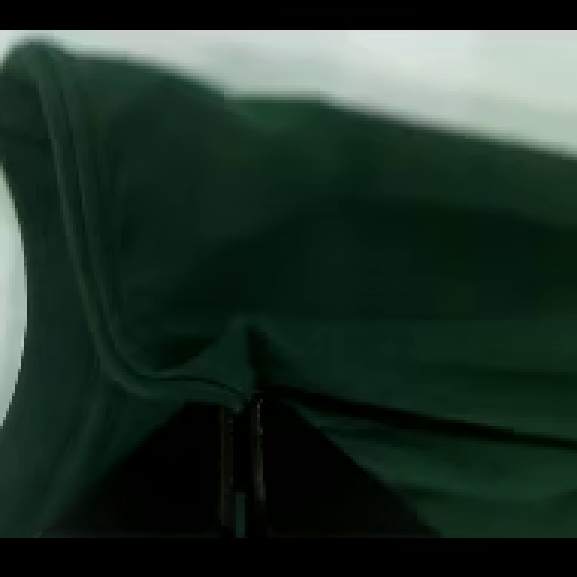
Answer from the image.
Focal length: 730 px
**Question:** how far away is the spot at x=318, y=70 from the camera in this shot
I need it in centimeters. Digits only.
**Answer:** 21.0

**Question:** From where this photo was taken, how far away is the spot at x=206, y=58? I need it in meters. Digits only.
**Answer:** 0.199

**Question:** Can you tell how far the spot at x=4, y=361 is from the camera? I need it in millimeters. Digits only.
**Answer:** 206

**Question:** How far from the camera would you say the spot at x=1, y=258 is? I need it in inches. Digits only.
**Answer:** 7.8

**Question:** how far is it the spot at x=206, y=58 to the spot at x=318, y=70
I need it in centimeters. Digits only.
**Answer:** 3.3

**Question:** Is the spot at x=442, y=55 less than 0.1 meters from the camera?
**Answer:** No

